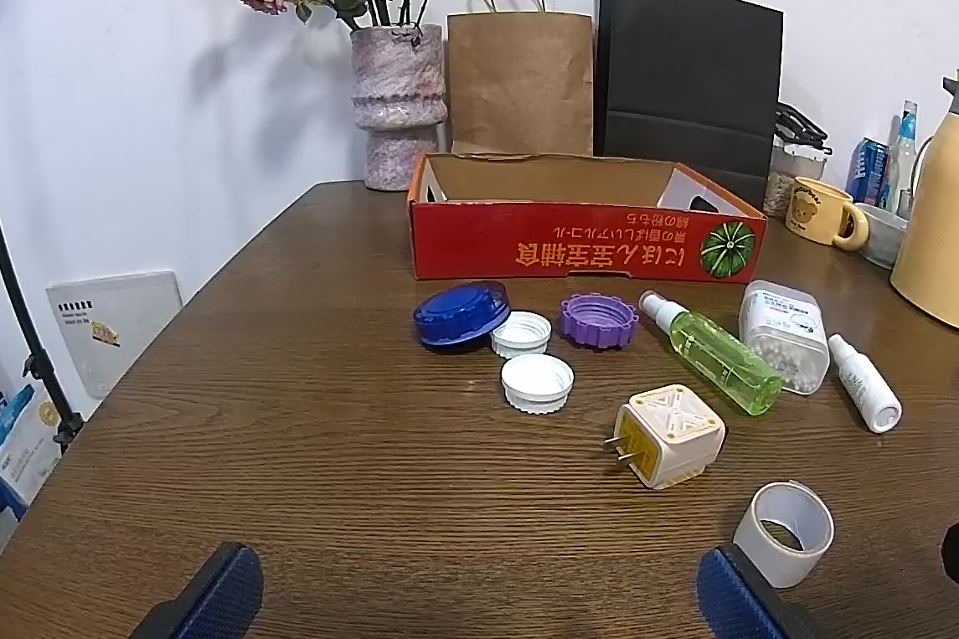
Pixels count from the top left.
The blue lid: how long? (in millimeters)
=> 65 mm
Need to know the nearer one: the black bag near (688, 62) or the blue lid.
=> the blue lid
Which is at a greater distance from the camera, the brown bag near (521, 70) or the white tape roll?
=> the brown bag
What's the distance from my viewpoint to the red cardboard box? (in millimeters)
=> 397 mm
